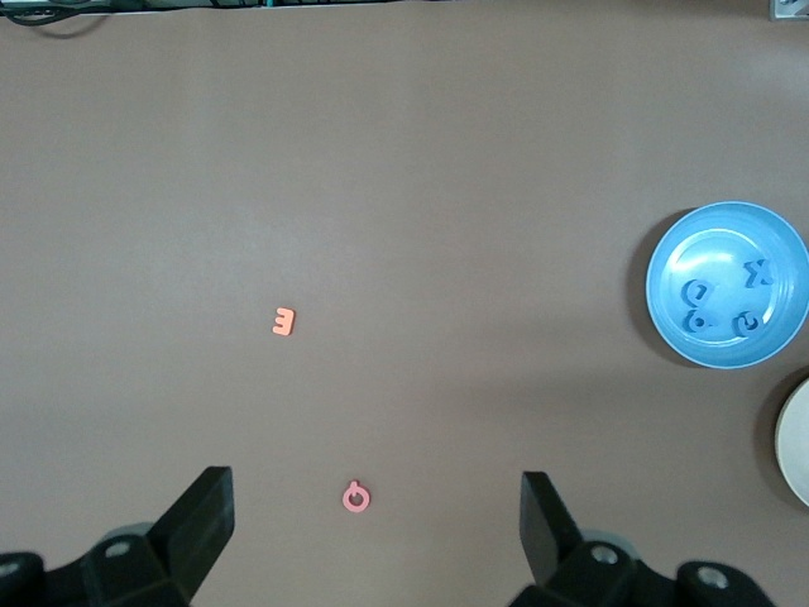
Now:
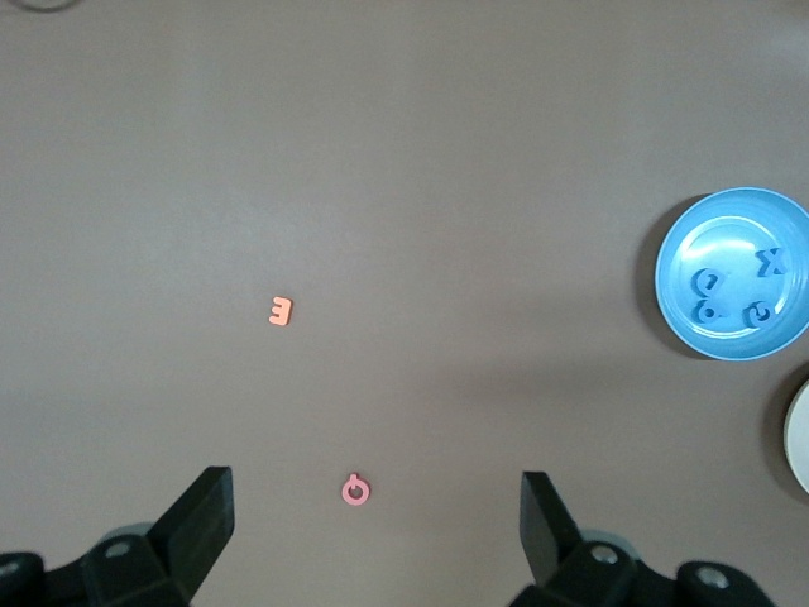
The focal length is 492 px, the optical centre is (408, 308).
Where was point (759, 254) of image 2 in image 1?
[746, 266]
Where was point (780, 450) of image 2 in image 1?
[772, 458]
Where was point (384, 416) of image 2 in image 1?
[384, 424]
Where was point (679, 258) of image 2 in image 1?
[669, 270]
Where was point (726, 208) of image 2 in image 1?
[713, 221]
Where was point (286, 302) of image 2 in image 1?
[289, 313]
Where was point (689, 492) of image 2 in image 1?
[684, 499]
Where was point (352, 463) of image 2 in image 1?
[352, 470]
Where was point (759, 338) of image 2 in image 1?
[748, 346]
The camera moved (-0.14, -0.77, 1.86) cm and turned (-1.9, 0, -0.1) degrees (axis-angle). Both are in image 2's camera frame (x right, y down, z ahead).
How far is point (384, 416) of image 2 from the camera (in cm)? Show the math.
In image 1: (384, 424)
Lens distortion: small
Without the rotation = (384, 424) rotated by (1.9, 0, 0.1) degrees = (384, 407)
Parallax in y = 407 - 416 = -9 px, too small to triangulate
Depth: about 59.5 cm
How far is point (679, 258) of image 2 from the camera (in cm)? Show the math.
In image 1: (669, 270)
Lens distortion: small
Without the rotation = (669, 270) rotated by (1.9, 0, 0.1) degrees = (670, 254)
Parallax in x = 670 - 679 = -9 px, too small to triangulate
Depth: about 57.1 cm
